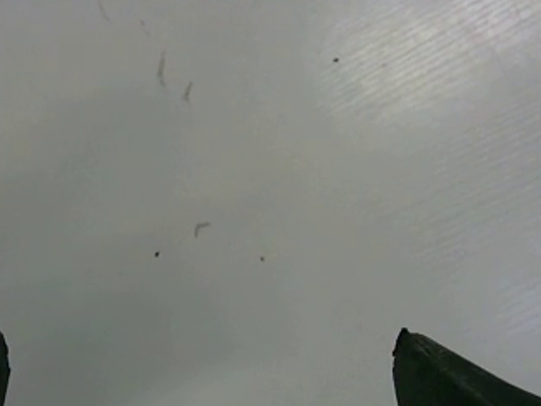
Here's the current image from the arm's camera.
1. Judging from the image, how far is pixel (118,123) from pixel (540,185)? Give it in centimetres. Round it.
I get 22 cm.
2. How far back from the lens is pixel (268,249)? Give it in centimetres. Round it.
It's roughly 35 cm from the lens.
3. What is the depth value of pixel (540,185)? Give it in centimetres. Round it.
The camera is 35 cm from pixel (540,185).
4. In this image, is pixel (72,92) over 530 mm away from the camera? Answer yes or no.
no
